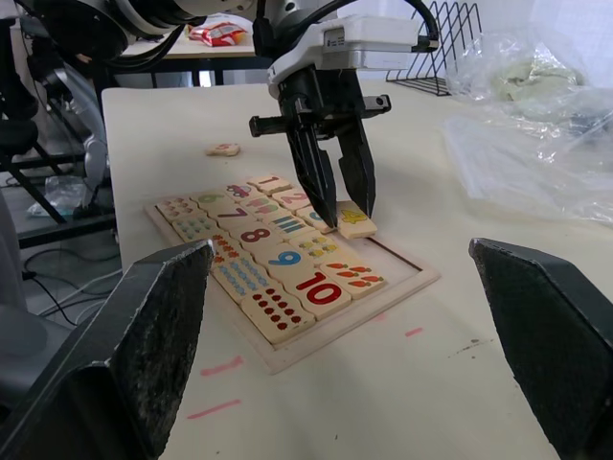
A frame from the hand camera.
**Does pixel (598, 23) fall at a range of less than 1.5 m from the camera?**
yes

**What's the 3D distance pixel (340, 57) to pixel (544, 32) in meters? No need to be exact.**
Roughly 0.61 m.

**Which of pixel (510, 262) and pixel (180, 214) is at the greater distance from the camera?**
It would be pixel (180, 214).

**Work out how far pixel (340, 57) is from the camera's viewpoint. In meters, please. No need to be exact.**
Maybe 0.21 m.

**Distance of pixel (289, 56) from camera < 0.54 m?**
yes

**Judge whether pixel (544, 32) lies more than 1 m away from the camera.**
no

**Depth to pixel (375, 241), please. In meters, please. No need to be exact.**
0.28 m.

